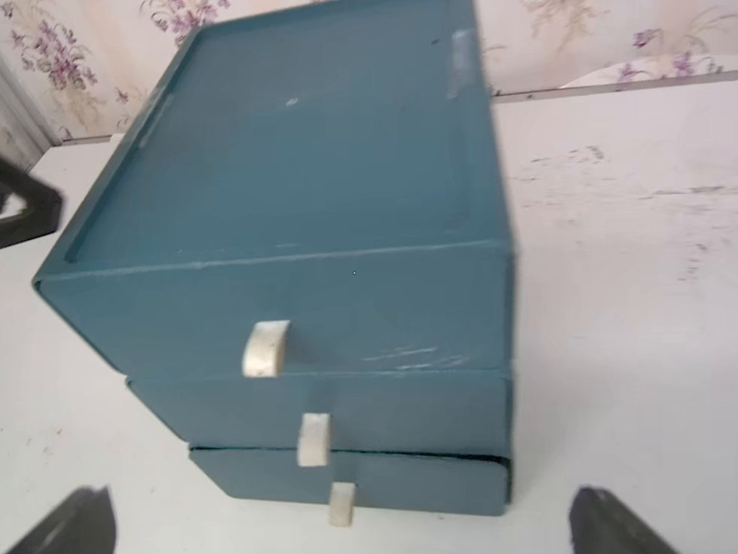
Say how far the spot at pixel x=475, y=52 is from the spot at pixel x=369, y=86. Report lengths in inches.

2.0 in.

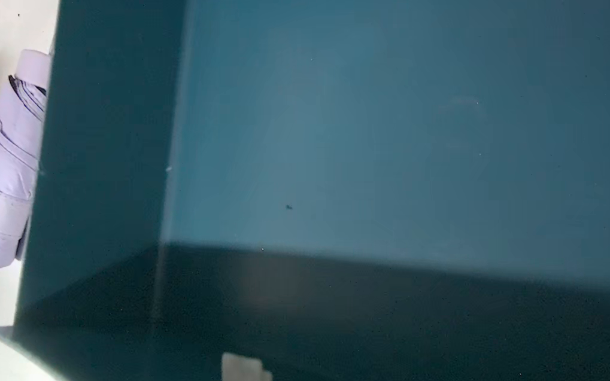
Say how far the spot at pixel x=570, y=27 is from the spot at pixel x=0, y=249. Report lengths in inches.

13.1 in.

